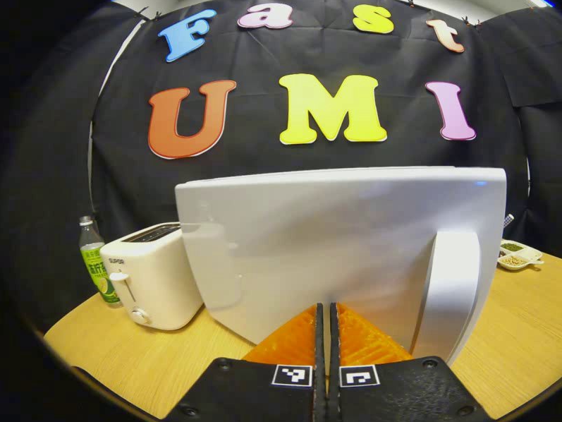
Give the depth of point (383,365) relative to the camera. [centimetres] Format: JSON
Answer:
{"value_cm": 6.1}
Quick one: depth of point (469,185) (centimetres)? Format: JSON
Answer:
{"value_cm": 8.4}
depth of point (378,201)
[centimetres] Format: JSON
Answer:
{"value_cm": 11.4}
What's the z-distance of point (326,254) from the camera (centimetres)? Format: JSON
Answer:
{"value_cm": 13.8}
Where along the depth axis is point (514,240), counting from the camera (centimetres)? Format: JSON
Answer:
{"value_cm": 53.4}
hey which is further back, point (485,348) or point (175,210)
Format: JSON
Answer:
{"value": "point (175,210)"}
Distance of point (383,365) relative to point (514,240) (centimetres)? Format: JSON
Answer:
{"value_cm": 101.1}
Give the 3D distance separating point (326,254) and point (175,210). [centimetres] Format: JSON
Answer:
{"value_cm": 60.1}
